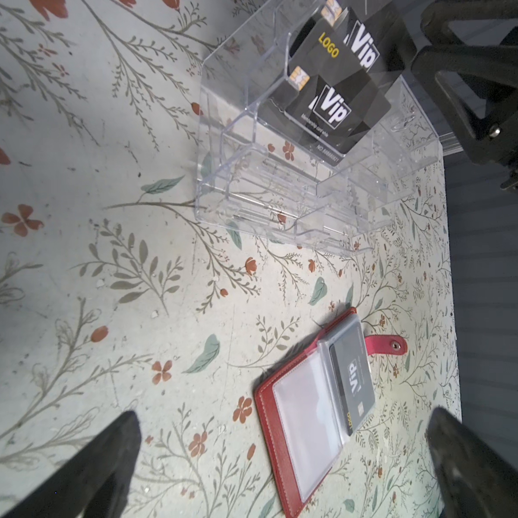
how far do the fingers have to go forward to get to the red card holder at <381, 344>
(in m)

0.185 m.

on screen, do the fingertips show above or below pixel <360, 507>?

Above.

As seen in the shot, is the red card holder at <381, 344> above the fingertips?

Yes.

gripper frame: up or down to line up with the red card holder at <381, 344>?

Down.

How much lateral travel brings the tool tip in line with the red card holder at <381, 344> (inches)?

Right by 4.3 in.

